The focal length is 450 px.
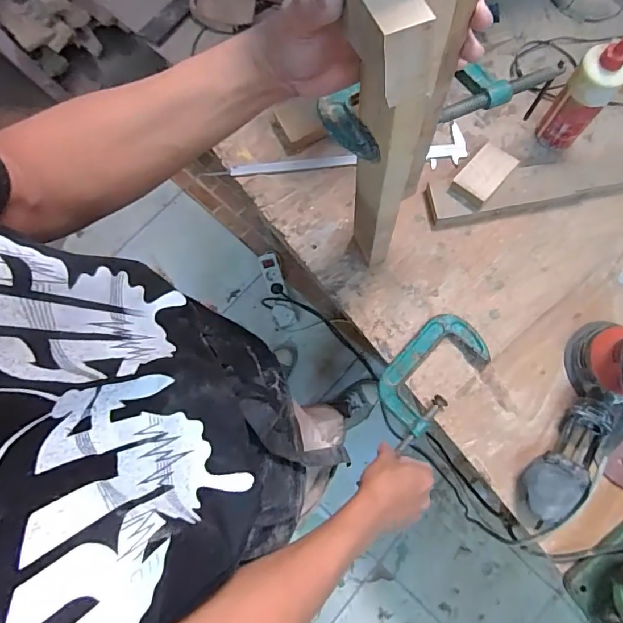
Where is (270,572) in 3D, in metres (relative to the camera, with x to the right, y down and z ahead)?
(-0.033, 0.231, 0.444)

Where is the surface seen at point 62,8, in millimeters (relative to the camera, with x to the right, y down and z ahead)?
(-691, -854, 1280)

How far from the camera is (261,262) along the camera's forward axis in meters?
1.435

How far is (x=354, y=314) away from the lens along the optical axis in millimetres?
693

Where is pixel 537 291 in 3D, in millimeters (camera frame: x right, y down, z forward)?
(351, -33, 668)

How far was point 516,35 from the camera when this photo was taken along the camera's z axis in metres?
0.739

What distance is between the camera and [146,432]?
12.64 inches

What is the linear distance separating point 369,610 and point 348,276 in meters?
0.997

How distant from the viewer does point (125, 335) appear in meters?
0.346

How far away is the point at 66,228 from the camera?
0.386 meters

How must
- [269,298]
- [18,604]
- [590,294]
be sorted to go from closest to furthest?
[18,604] < [590,294] < [269,298]

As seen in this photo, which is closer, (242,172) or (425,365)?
(425,365)

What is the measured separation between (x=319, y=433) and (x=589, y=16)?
86.6 centimetres

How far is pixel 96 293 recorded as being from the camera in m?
0.326

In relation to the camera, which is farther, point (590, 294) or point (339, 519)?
point (590, 294)

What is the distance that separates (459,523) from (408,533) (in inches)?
5.70

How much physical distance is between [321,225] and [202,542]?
49.7cm

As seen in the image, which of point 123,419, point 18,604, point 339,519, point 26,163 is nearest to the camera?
point 18,604

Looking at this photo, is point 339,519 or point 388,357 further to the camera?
point 388,357

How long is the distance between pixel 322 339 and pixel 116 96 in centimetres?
109.1

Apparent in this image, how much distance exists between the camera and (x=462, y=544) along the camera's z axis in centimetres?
127.7

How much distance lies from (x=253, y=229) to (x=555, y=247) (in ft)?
3.256

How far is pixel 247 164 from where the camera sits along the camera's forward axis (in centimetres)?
75.1
